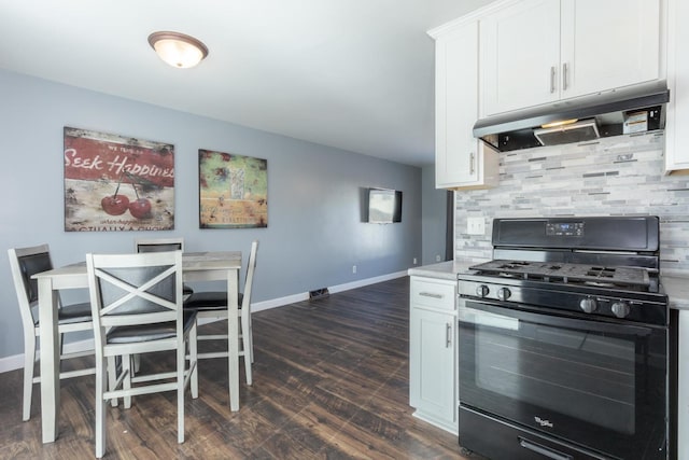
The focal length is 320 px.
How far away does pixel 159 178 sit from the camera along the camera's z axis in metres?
3.50

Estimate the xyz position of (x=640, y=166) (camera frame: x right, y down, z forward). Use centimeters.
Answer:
(156, -34, 171)

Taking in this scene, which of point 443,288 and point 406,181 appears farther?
point 406,181

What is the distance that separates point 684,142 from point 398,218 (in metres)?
5.36

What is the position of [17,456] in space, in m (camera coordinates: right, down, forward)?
(-1.69, 1.17, 1.67)

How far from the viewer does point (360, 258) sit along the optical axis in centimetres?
602

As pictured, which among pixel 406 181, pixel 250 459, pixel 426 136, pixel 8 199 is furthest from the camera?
pixel 406 181

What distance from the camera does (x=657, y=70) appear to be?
1.48 m

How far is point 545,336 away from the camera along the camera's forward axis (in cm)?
139

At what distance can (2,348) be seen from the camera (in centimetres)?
267

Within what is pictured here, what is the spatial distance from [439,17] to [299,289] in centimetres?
387

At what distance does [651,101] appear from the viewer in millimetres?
1341

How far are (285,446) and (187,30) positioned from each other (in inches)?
102

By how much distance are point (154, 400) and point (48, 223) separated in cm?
190

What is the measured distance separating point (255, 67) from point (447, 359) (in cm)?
255

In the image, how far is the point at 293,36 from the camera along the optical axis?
2.20m

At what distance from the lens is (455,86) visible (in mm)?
2084

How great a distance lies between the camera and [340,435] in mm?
1829

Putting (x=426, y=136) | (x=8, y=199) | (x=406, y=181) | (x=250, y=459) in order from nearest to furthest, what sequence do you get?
(x=250, y=459) → (x=8, y=199) → (x=426, y=136) → (x=406, y=181)

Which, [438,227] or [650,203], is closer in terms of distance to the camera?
[650,203]

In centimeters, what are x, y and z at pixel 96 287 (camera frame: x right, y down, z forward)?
(-129, 30, 169)

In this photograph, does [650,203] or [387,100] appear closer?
[650,203]

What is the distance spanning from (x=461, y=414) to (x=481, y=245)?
1.07 m
